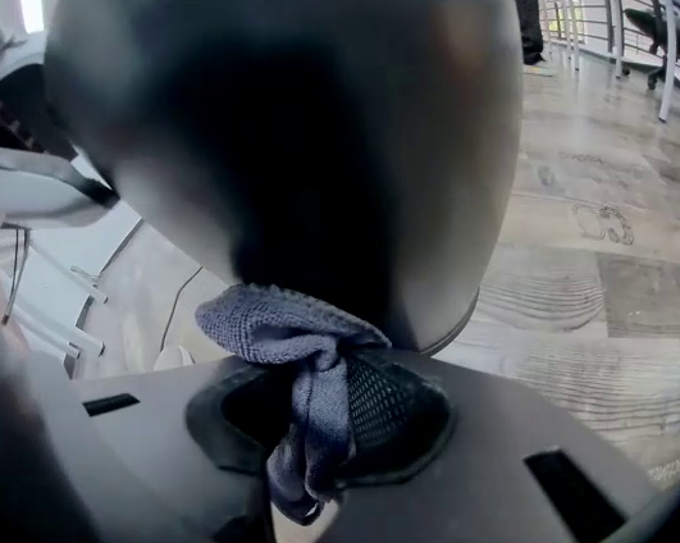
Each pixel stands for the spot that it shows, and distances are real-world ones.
Pixel column 357, row 334 lies at a distance from pixel column 329, row 350 of about 1.7 cm.
Between pixel column 501, row 238 and the grey-blue cloth at column 325, row 402, the one closer to the camera is the grey-blue cloth at column 325, row 402.
From the lens, pixel column 329, row 350 is about 9.5 cm away.
